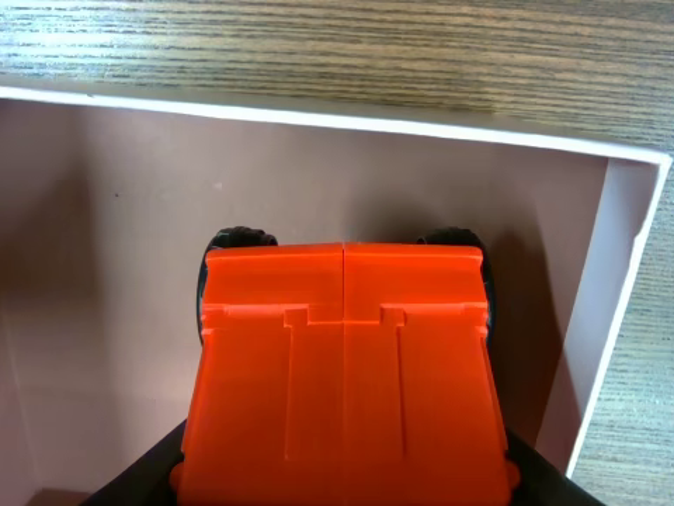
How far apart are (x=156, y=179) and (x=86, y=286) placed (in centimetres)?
5.6

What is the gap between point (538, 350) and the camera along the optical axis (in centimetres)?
18.0

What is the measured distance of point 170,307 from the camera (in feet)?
0.608

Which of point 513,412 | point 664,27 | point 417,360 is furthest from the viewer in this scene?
point 513,412

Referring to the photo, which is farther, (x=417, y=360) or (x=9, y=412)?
(x=9, y=412)

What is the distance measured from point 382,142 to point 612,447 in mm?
166

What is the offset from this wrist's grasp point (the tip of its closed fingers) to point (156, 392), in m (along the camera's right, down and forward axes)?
(-0.081, 0.026, 0.105)

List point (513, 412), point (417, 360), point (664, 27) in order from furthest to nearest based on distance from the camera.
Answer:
point (513, 412), point (664, 27), point (417, 360)

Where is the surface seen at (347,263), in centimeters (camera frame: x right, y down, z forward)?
(0.2, 0.2, 8.3)

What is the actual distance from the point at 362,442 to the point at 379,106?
0.382 feet

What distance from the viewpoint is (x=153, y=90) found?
0.517 ft

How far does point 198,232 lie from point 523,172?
121 millimetres

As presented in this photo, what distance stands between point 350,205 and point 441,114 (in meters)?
0.045

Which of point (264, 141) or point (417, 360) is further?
point (264, 141)

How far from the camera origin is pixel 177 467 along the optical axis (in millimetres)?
66

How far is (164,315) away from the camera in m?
0.187

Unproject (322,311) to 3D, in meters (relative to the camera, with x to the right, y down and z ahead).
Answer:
(-0.002, 0.010, 0.078)

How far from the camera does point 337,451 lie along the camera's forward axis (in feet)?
0.222

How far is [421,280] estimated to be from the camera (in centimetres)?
8.1

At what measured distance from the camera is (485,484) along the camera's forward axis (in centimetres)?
6.5

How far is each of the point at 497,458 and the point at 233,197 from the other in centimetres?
12.9

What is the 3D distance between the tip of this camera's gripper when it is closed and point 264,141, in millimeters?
102

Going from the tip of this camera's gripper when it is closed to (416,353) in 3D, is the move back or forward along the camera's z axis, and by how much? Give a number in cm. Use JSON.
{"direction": "back", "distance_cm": 2.0}

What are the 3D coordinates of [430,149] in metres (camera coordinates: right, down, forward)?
(0.032, -0.036, 0.157)

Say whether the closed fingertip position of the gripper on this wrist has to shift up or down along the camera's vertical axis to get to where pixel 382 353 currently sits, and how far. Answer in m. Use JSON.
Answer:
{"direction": "up", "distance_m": 0.018}

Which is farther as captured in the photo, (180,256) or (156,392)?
(156,392)

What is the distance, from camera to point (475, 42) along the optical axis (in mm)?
145
